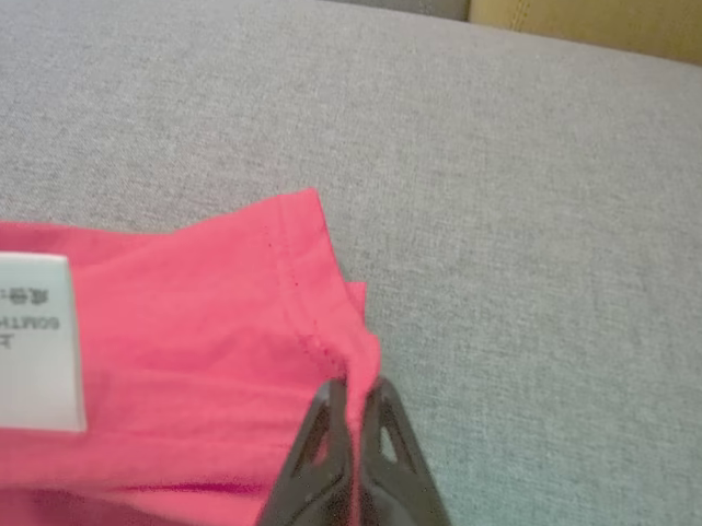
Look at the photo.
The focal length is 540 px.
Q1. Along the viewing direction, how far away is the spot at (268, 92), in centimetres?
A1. 24.3

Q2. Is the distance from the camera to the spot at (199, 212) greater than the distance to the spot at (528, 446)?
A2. Yes

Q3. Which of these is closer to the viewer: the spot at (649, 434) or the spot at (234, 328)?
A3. spot at (234, 328)

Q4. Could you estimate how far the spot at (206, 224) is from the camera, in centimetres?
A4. 16.8

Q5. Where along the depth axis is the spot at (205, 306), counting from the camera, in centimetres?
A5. 14.0

